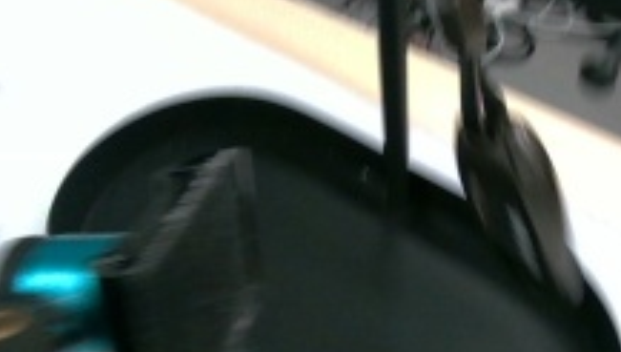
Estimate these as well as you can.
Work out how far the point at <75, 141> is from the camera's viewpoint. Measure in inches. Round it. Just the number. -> 16
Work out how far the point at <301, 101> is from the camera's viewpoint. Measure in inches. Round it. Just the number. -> 16
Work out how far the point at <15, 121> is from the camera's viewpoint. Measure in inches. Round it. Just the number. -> 17
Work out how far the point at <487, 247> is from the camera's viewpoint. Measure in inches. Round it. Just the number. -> 12
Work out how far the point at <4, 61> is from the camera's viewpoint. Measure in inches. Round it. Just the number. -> 18
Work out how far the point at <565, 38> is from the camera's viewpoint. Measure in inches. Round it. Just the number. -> 57
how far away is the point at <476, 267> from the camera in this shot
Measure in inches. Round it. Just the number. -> 12
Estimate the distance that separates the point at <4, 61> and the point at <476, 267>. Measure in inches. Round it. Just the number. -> 14
